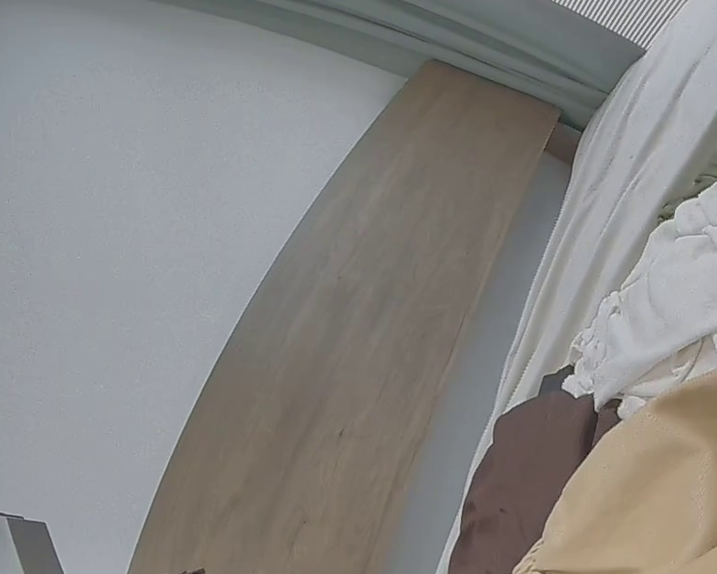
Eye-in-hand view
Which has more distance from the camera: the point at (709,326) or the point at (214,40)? the point at (214,40)
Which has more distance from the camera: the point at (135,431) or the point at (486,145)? the point at (486,145)
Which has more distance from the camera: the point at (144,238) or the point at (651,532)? the point at (144,238)
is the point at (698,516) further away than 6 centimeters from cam yes
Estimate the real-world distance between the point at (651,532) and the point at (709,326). 14.5 centimeters
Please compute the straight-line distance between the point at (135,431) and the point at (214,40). 108.1 centimeters
